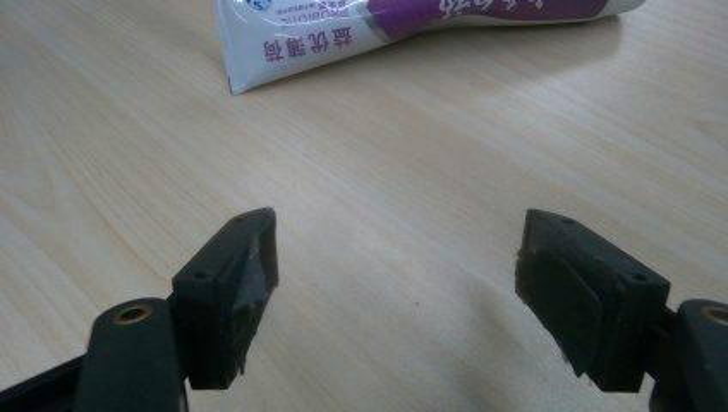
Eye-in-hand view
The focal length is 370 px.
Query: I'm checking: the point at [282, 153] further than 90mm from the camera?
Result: Yes.
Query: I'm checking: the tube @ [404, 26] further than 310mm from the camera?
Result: No.
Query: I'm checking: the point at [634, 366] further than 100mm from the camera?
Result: No.
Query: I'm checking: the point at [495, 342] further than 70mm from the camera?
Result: Yes.
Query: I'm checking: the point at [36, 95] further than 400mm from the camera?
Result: No.
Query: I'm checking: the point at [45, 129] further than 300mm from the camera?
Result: No.
